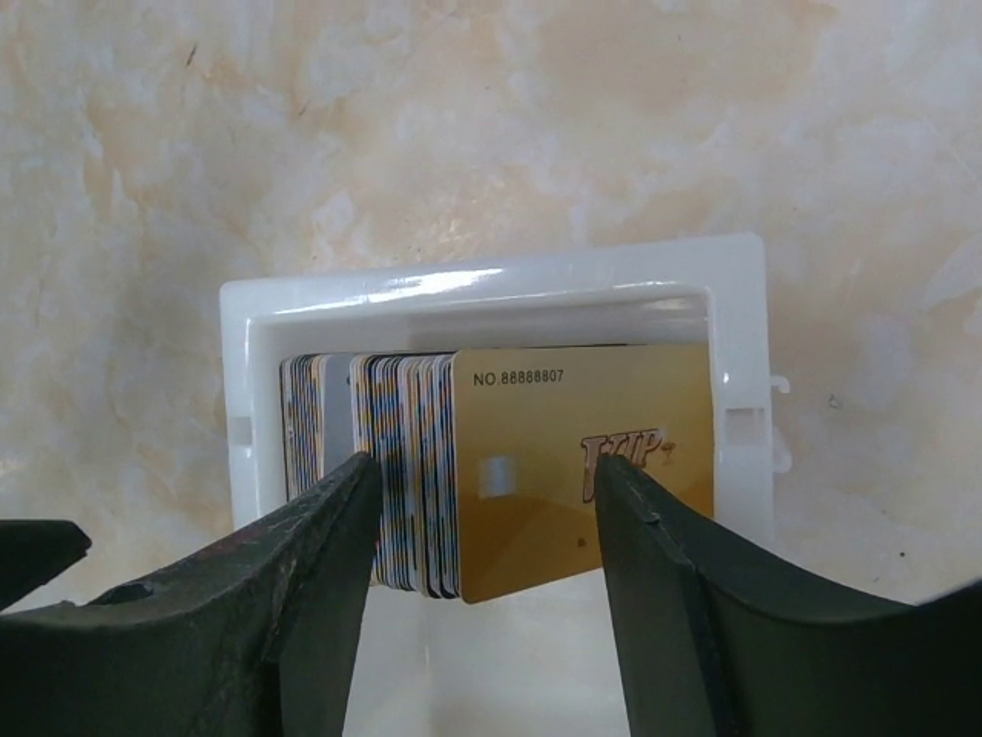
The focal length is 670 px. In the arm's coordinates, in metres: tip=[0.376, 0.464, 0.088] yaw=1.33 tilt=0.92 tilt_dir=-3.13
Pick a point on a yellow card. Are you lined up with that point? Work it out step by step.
Yellow card: pixel (554, 406)
Going straight down, the gripper lands at: (490, 464)
Offset right in the image ≈ 0.013 m
Offset up in the image ≈ 0.013 m
Image right, in the arm's axes = (cos(yaw), sin(yaw)) = (cos(1.33), sin(1.33)) = (0.238, 0.971)
Image up, in the arm's axes = (-sin(yaw), cos(yaw)) = (-0.971, 0.238)
Move = offset right × image right + offset up × image up = 0.013 × (0.238, 0.971) + 0.013 × (-0.971, 0.238) = (-0.010, 0.016) m
Goal = tip + move = (0.376, 0.464) + (-0.010, 0.016) = (0.366, 0.480) m
Length of the move = √((-0.010)² + 0.016²) = 0.019 m
Lined up (within 0.02 m)? 0.019 < 0.02, so yes
